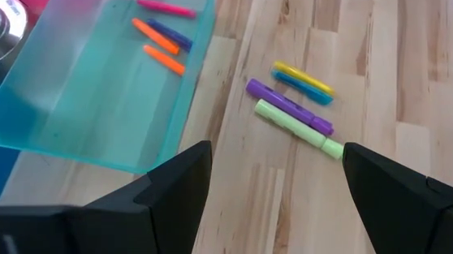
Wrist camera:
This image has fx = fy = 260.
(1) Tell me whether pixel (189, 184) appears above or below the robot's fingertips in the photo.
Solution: below
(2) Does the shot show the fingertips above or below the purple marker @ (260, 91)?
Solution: below
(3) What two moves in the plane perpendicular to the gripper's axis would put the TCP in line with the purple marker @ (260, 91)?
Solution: left by 1.0 centimeters, down by 3.6 centimeters
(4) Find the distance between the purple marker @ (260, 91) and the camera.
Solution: 33.3 centimeters
